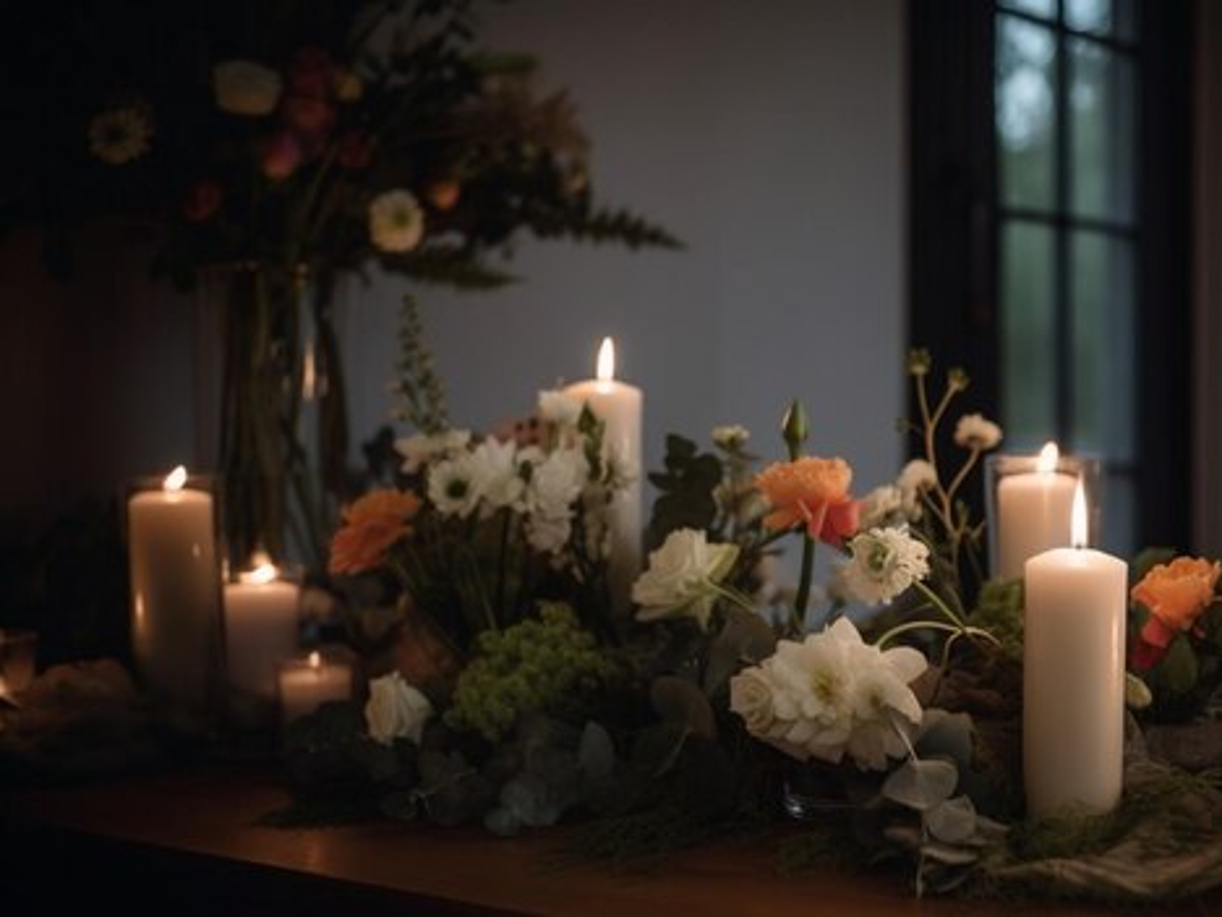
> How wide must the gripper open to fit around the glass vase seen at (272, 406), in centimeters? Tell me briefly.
To fit around the glass vase seen at (272, 406), the fingers should spread 13.7 centimeters.
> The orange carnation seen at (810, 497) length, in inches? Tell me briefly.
In real life, the orange carnation seen at (810, 497) is about 3.0 inches long.
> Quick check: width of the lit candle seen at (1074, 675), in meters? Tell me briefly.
The estimated width of the lit candle seen at (1074, 675) is 0.064 meters.
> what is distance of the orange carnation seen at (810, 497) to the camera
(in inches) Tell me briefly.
From the lens, the orange carnation seen at (810, 497) is about 67.6 inches away.
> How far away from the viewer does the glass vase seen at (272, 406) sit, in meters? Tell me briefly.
From the viewpoint of this photo, the glass vase seen at (272, 406) is 2.313 meters away.
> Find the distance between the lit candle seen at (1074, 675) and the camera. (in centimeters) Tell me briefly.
The z-distance from the camera to the lit candle seen at (1074, 675) is 160.1 centimeters.
